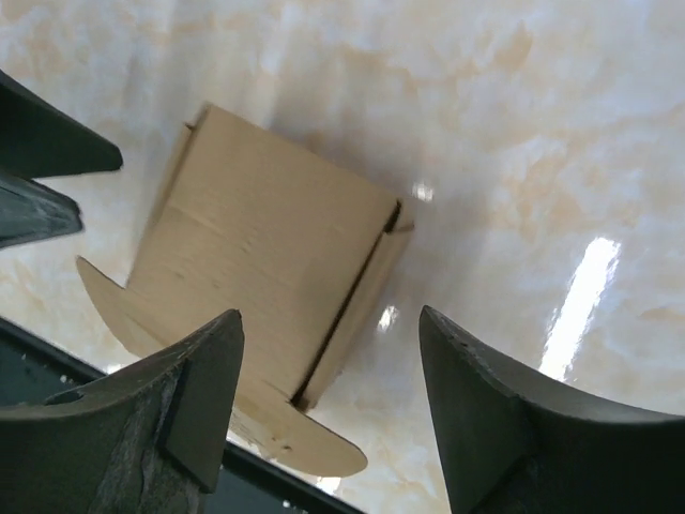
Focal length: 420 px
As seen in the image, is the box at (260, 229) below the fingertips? No
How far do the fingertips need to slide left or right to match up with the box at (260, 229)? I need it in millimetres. Left by 33mm
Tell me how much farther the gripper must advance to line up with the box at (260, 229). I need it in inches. 2.1in
